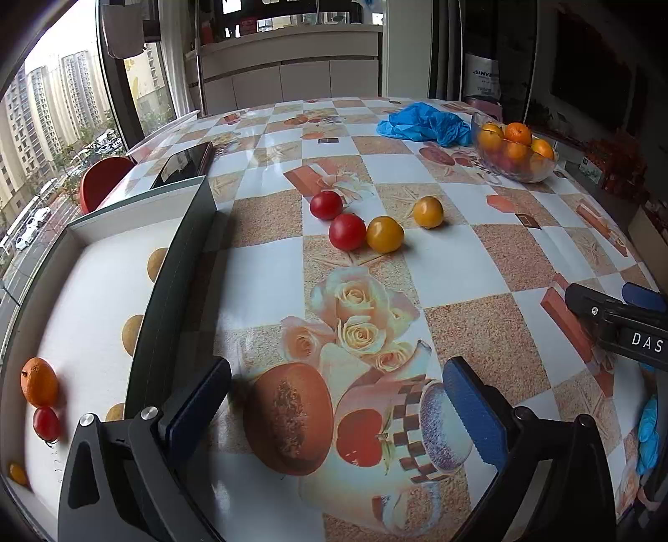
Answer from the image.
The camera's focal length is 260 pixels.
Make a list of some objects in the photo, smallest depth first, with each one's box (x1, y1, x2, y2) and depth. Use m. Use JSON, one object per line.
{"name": "yellow cherry tomato", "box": [366, 216, 404, 253], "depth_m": 0.149}
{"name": "red cherry tomato", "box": [329, 213, 366, 251], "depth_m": 0.152}
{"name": "orange fruit", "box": [413, 196, 444, 228], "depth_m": 0.165}
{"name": "red cherry tomato", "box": [309, 191, 343, 220], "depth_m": 0.173}
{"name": "orange fruit", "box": [506, 141, 529, 162], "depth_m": 0.200}
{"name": "clear glass bowl", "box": [471, 113, 559, 183], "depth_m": 0.210}
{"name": "orange fruit", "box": [477, 129, 504, 153], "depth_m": 0.218}
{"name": "orange fruit", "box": [505, 122, 532, 146], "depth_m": 0.224}
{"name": "black smartphone", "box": [151, 142, 214, 188], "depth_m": 0.270}
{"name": "blue glove", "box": [376, 102, 471, 146], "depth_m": 0.279}

